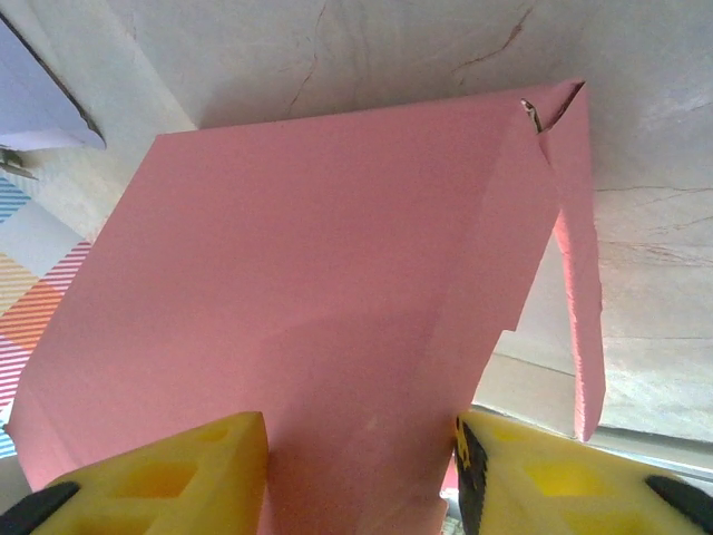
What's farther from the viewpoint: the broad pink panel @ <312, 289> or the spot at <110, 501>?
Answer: the broad pink panel @ <312, 289>
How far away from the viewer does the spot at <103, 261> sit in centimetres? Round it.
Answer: 19 cm
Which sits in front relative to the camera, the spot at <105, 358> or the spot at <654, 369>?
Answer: the spot at <105, 358>
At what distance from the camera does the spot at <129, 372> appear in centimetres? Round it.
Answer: 14 cm
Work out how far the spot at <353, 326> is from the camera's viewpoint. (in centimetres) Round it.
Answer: 10 cm
